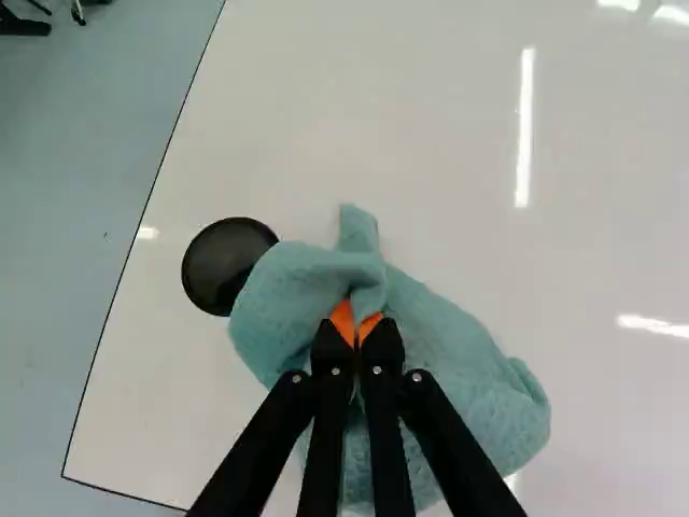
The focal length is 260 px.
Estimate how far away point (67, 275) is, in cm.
102.5
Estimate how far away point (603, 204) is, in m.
0.23
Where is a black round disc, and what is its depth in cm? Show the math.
Pixel: (221, 255)
Edge pixels: (193, 303), (250, 218)
Apparent size = sqrt((250 - 193)**2 + (303 - 218)**2) = 102 px
Real size ~ 8.6 cm
Distance from the camera = focal length * real size / apparent size = 260 * 8.6 / 102 = 21.9 cm
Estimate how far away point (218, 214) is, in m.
0.23
